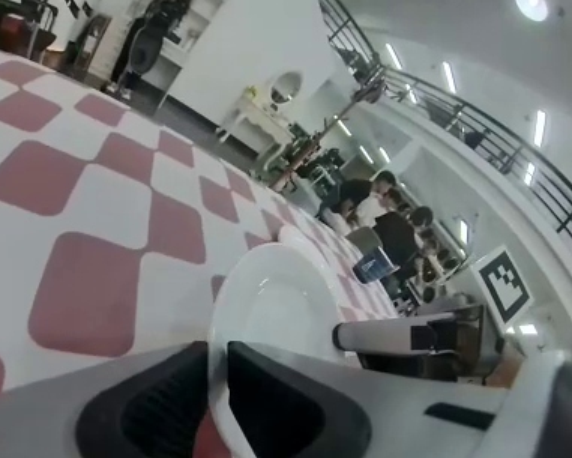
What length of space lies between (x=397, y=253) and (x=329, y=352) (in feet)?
6.038

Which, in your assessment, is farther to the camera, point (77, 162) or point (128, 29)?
point (128, 29)

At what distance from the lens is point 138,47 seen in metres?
1.514

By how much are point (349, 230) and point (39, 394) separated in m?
2.830

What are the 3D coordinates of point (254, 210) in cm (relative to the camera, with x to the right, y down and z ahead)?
(-5.3, -3.1, 38.9)

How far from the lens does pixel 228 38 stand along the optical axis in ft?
8.254

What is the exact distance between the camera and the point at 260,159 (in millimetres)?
4095

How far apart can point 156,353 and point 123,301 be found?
0.137 feet

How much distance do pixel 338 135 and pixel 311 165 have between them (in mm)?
2102

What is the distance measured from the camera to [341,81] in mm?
5417

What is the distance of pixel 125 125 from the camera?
0.247 metres

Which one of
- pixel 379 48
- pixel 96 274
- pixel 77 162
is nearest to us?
pixel 96 274

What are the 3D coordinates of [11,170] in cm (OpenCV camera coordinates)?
(-19.8, -4.8, 8.7)

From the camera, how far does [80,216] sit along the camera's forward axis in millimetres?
124

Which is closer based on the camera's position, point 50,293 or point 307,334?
point 50,293

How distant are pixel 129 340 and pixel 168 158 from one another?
0.832 feet

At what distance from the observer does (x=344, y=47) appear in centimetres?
495.9

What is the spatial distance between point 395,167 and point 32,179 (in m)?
5.053

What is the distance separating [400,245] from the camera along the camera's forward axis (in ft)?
5.966

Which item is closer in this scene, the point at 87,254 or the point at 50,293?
the point at 50,293

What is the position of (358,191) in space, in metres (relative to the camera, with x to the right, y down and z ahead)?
(0.830, -0.423, 2.661)

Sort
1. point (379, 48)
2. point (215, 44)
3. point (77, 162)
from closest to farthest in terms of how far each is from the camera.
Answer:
point (77, 162) → point (215, 44) → point (379, 48)

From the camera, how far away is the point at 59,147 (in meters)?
0.136
